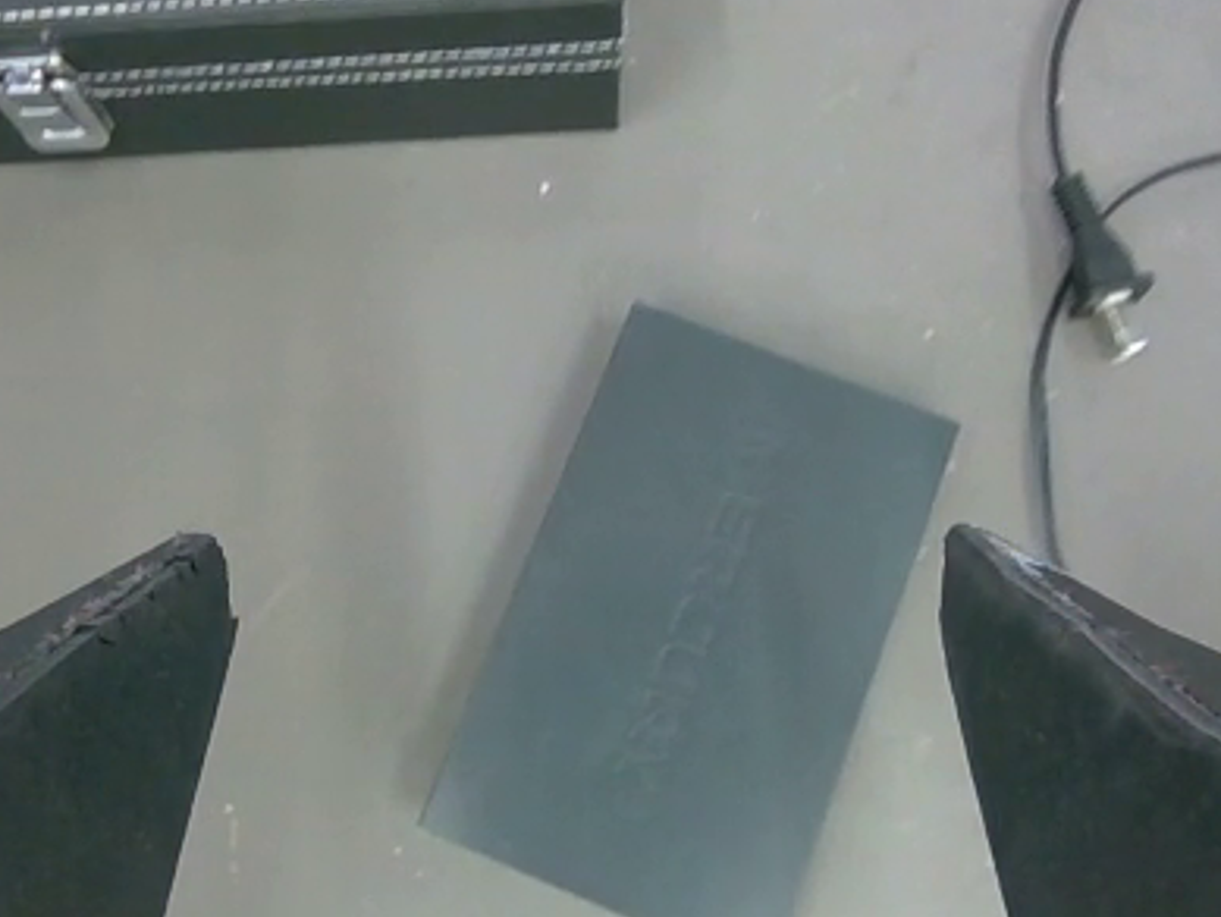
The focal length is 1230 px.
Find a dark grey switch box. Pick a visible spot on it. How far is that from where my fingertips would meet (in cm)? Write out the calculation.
Where the fingertips would meet: pixel (579, 562), depth ≈ 14.9 cm
Dark grey switch box: pixel (657, 730), depth ≈ 32.7 cm
Ahead = object depth - fingertip depth = 32.7 - 14.9 = 17.8 cm
Right of the fingertips ≈ 2.2 cm
Down from the fingertips ≈ 6.8 cm
Total distance = √(ahead² + right² + down²) = √(17.8² + 2.2² + 6.8²) = 19.2 cm
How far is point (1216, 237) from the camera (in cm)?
38.1
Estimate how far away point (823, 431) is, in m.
0.346
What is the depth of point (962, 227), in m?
0.385
